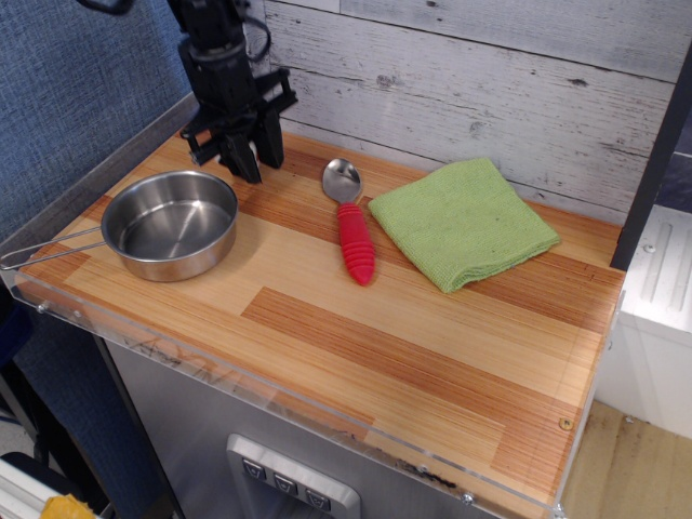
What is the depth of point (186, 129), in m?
0.469
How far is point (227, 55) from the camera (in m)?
0.444
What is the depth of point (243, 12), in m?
0.449
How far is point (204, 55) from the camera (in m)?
0.446
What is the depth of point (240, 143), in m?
0.489
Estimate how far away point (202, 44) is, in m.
0.446
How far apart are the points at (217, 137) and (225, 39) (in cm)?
7.5
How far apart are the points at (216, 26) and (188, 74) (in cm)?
6.0
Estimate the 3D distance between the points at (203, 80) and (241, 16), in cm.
5.7
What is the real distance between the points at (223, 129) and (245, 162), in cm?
3.1
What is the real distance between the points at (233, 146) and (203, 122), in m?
0.027
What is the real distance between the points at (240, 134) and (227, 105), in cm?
2.4
